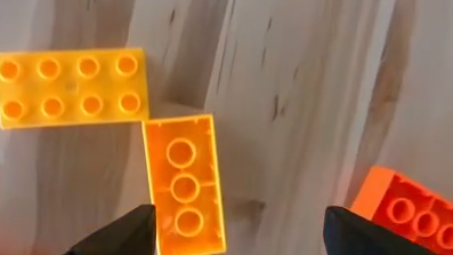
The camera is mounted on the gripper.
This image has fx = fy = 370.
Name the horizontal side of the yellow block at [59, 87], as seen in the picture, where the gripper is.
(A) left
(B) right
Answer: B
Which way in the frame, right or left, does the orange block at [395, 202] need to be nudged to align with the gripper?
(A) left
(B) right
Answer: A
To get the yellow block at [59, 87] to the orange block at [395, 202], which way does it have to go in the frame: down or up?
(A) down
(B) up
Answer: A
